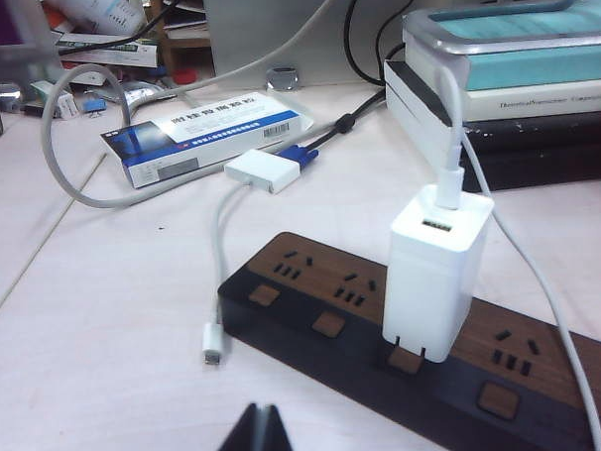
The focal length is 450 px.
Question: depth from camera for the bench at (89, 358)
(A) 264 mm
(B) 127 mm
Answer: A

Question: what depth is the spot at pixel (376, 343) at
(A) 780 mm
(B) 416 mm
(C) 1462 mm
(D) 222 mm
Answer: D

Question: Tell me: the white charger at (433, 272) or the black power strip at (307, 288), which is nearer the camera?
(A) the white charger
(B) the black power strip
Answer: A

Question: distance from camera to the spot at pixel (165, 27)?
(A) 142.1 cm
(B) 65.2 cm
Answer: B

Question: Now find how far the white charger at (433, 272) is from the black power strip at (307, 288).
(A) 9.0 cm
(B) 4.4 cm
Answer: A

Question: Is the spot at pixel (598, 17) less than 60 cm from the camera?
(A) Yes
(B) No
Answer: A

